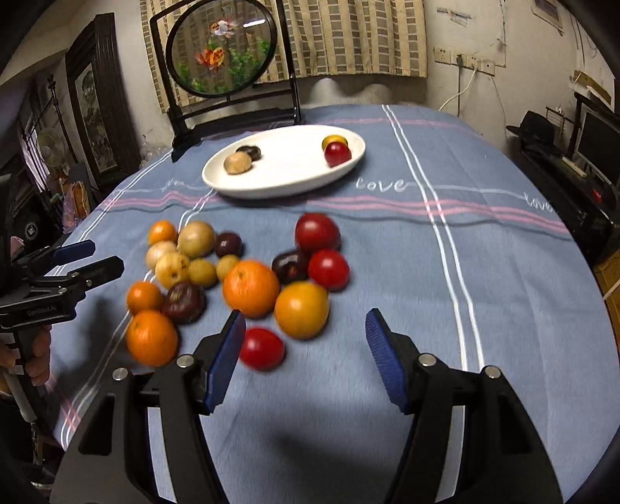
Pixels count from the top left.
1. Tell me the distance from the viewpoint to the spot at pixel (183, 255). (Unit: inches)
8.4 in
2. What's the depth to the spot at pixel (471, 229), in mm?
204 mm
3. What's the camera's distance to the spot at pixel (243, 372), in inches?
5.8 in
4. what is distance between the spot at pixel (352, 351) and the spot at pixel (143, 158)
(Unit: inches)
70.2 in
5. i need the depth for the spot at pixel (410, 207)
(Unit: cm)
24.4 cm
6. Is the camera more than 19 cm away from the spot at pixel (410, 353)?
No
